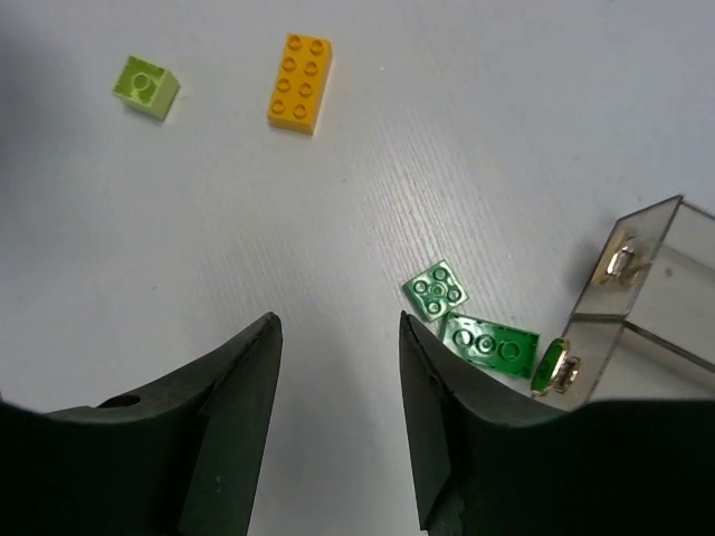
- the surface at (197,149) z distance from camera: 13 in
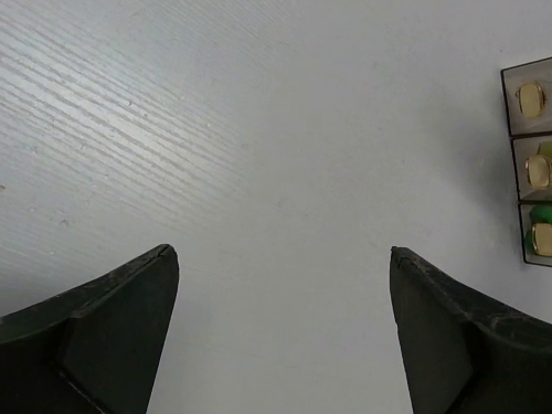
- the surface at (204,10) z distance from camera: 11 in
